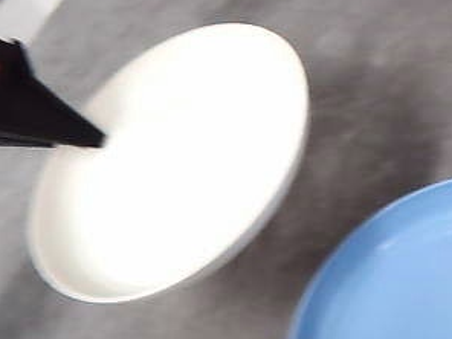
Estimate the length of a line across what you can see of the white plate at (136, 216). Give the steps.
Physical size ≈ 18.4 cm
Edge pixels: (76, 296), (273, 33)
Apparent size = √((273 - 76)² + (296 - 33)²) = 329 px
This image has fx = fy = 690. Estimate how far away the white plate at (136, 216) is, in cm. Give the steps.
Distance = focal length × physical size / apparent size = 690 × 18.4 / 329 = 38.6 cm
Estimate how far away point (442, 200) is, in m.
0.397
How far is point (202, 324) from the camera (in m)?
0.468
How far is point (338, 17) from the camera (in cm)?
56.5
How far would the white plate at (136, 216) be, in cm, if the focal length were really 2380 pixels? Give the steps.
Distance = focal length × physical size / apparent size = 2380 × 18.4 / 329 = 133.1 cm
